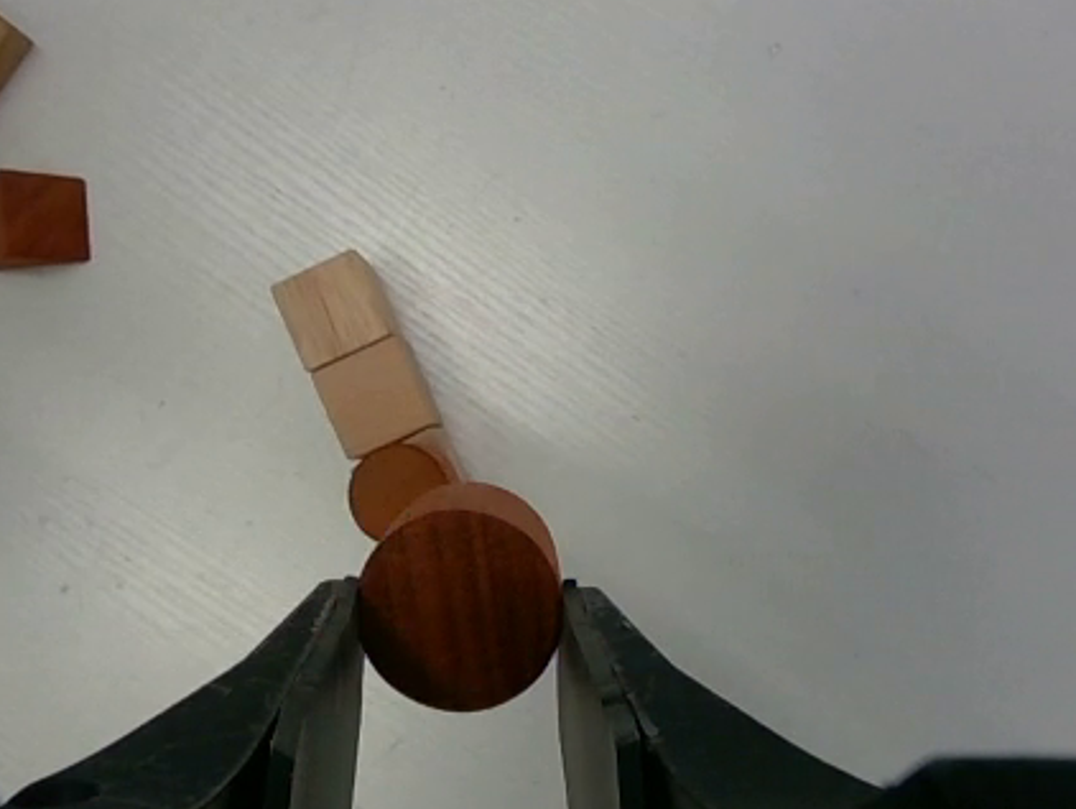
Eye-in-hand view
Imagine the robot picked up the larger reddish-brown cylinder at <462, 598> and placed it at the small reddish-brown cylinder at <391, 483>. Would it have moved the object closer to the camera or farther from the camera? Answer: farther
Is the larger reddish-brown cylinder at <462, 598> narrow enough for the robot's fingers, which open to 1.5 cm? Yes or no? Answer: no
